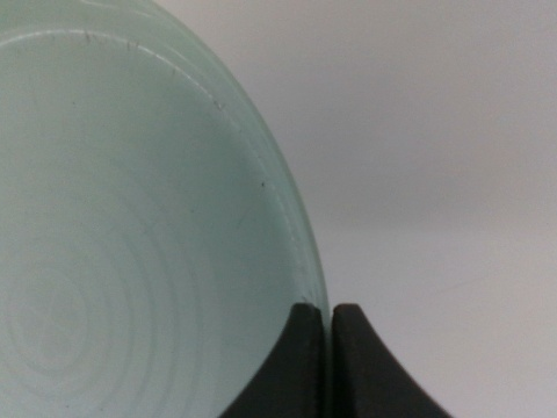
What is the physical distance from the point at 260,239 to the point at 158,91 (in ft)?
0.14

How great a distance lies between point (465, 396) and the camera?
9.27 inches

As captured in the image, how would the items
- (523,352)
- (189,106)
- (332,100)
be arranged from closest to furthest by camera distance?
(189,106) → (523,352) → (332,100)

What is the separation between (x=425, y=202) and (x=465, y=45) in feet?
0.25

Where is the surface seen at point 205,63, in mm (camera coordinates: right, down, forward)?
(-39, -78, 285)

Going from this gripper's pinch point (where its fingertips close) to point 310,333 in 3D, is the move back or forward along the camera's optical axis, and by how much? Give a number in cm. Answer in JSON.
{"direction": "back", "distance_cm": 1.9}

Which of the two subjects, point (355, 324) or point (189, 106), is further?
point (189, 106)

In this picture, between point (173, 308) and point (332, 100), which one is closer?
point (173, 308)

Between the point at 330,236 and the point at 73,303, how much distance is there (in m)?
0.14

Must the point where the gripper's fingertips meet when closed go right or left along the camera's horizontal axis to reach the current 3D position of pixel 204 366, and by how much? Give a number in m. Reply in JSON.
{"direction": "left", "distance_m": 0.029}

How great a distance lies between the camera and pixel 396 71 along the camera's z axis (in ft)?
0.83

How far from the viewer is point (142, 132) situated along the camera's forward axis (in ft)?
0.43

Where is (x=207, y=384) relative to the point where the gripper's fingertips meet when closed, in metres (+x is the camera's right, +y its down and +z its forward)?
(-0.029, 0.013, 0.016)

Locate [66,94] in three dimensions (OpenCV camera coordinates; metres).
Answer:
(-0.054, -0.029, 0.137)

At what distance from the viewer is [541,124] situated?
23.2cm

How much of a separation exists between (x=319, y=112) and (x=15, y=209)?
15.7 centimetres

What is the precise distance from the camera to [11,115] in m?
0.14

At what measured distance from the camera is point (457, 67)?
24.4 cm

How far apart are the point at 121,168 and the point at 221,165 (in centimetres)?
2.6

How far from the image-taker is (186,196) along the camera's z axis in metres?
0.13

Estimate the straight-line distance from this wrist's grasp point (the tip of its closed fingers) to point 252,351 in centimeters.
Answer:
2.2

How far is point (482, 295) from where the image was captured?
0.774ft

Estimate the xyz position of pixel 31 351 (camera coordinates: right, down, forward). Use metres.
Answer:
(-0.067, 0.039, 0.147)

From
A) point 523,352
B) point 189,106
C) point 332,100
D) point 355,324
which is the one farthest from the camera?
point 332,100

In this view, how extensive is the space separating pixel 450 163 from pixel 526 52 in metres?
0.06

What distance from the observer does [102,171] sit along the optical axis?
0.14 meters

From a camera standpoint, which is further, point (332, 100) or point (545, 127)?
point (332, 100)
